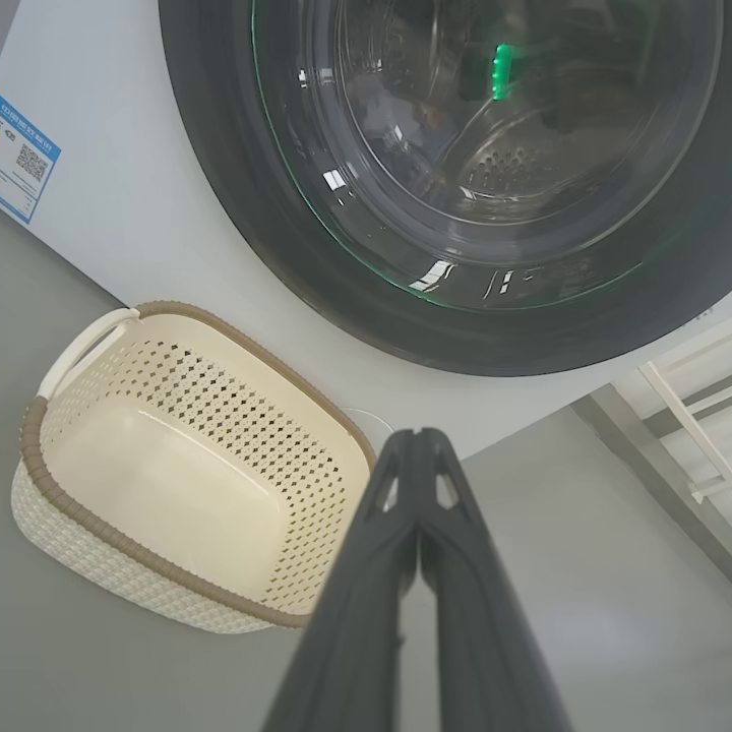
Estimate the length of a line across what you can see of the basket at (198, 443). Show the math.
Actual size ≈ 23.6 cm
Opposite edges: (129, 600), (246, 337)
Apparent size = √((246 - 129)² + (600 - 337)²) = 288 px
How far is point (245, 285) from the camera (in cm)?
48.6
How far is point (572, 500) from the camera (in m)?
1.147
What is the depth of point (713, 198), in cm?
34.8
